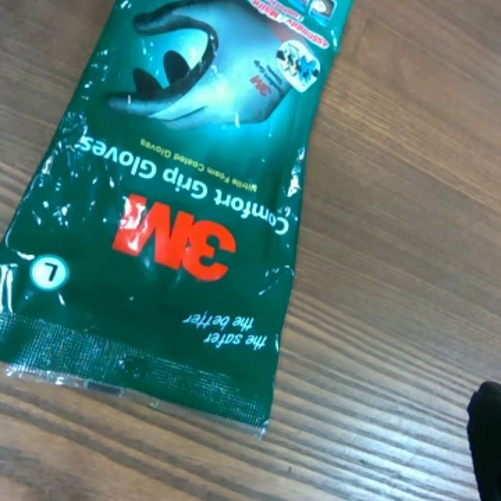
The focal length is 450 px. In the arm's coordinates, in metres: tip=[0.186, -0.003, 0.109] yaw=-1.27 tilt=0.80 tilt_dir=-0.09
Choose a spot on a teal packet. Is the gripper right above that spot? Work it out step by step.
Teal packet: pixel (139, 285)
Spot straight below the gripper: (132, 390)
Error right in the image ≈ -0.001 m
Error up in the image ≈ 0.047 m
Image right, in the arm's axes = (cos(yaw), sin(yaw)) = (cos(-1.27), sin(-1.27)) = (0.296, -0.955)
Image up, in the arm's axes = (-sin(yaw), cos(yaw)) = (0.955, 0.296)
Move = error right × image right + error up × image up = -0.001 × (0.296, -0.955) + 0.047 × (0.955, 0.296) = (0.045, 0.015) m
Goal = tip + move = (0.186, -0.003) + (0.045, 0.015) = (0.231, 0.012) m
Distance to move = √(0.045² + 0.015²) = 0.047 m
Lined up (within 0.02 m)? 0.047 ≥ 0.02, so no
